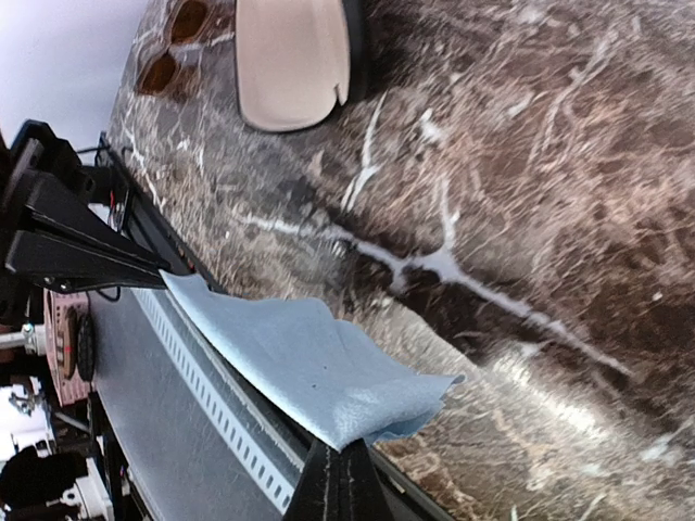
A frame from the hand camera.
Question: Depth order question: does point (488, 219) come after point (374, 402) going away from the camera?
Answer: yes

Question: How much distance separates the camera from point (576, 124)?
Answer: 13 centimetres

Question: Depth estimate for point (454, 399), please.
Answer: 17 centimetres

